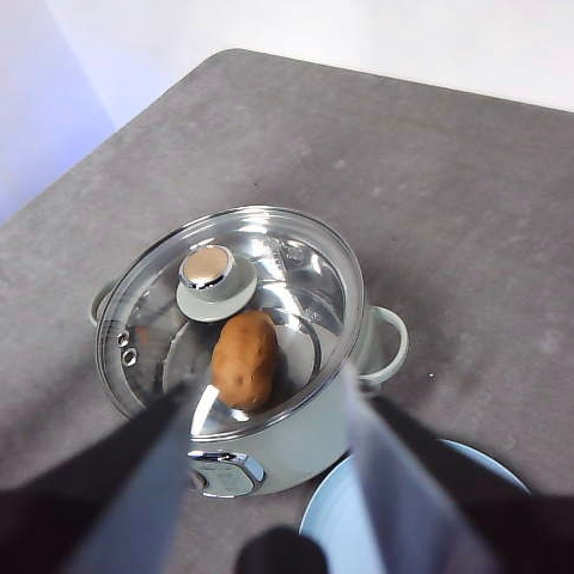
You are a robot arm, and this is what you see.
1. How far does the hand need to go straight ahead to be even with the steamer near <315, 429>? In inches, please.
9.3 inches
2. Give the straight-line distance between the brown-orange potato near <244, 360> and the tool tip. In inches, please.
13.1 inches
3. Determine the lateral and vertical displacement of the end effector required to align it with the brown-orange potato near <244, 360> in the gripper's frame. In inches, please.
left: 1.0 inches, down: 6.2 inches
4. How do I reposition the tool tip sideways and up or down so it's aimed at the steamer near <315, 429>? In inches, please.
right: 1.3 inches, down: 7.3 inches
